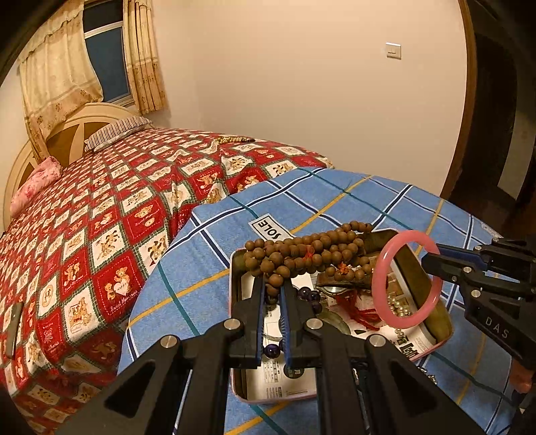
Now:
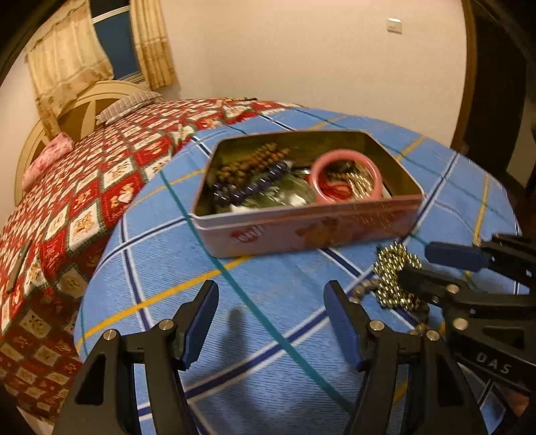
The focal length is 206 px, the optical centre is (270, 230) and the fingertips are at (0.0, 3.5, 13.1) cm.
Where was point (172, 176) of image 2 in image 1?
[176, 283]
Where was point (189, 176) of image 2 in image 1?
[199, 287]
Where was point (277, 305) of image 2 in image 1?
out of view
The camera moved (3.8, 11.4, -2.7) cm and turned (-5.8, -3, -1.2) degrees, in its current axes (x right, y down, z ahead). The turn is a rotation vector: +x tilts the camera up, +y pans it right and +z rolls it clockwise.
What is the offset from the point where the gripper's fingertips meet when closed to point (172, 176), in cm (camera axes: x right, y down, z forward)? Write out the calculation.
Same point in image 1: (176, 283)
Lens distortion: too large to triangulate
Depth ≈ 26.3 cm
Right of the camera ≈ -13.8 cm
Down from the camera ≈ -7.6 cm
From the fingertips = (right, down, depth) − fingertips = (-13.8, -7.6, 26.3) − (0.0, 3.5, 13.1) = (-13.8, -11.1, 13.2) cm
Between the fingers? no
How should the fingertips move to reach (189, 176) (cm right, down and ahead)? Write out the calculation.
Same point in image 1: (199, 287)
Lens distortion: too large to triangulate
Depth ≈ 25.8 cm
Right of the camera ≈ -10.9 cm
Down from the camera ≈ -7.3 cm
From the fingertips = (right, down, depth) − fingertips = (-10.9, -7.3, 25.8) − (0.0, 3.5, 13.1) = (-10.9, -10.8, 12.7) cm
Between the fingers? no
